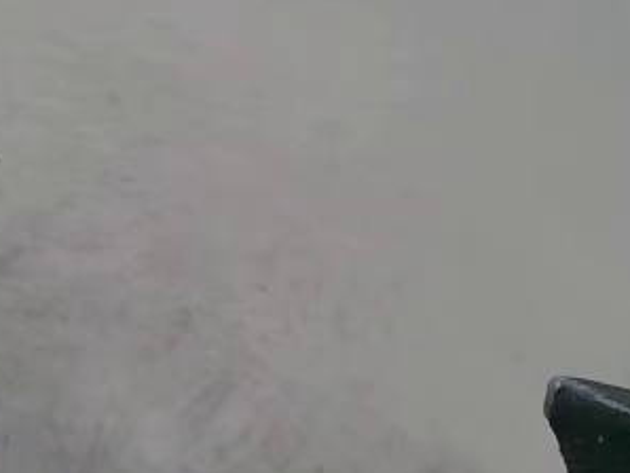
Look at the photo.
estimated depth of pixel (x=136, y=45)	0.237 metres.
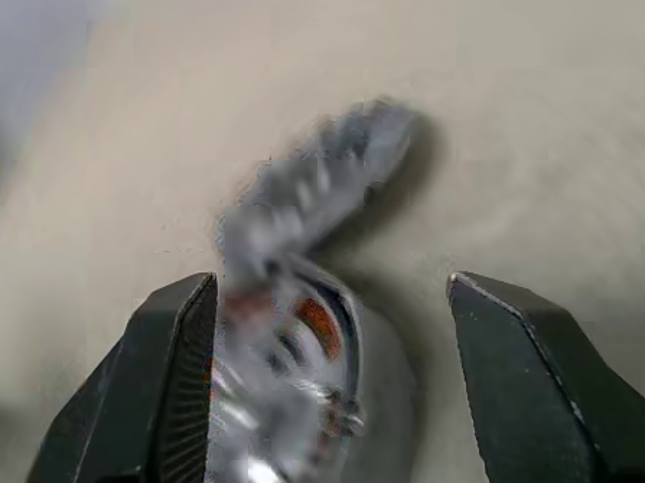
estimated depth of pixel (x=502, y=353)	0.083 metres.
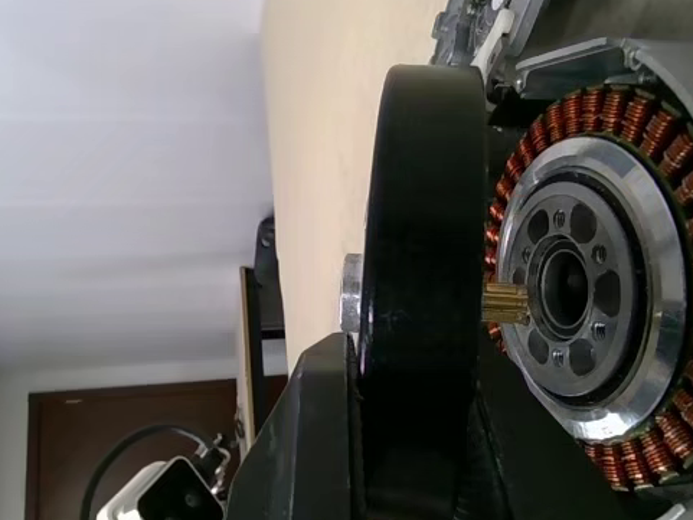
estimated depth of pixel (x=600, y=405)	0.123 metres.
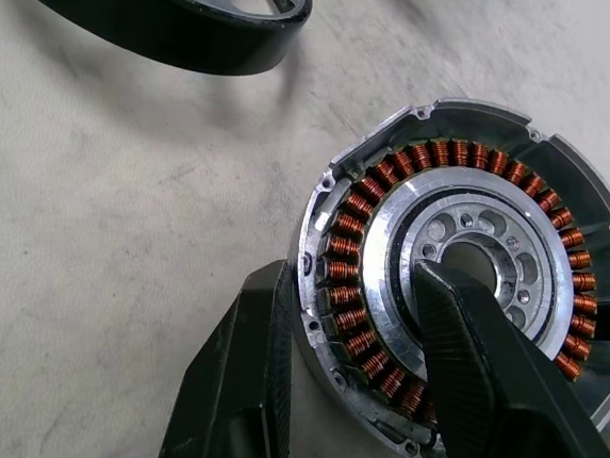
estimated depth of pixel (x=353, y=438)	0.108 metres.
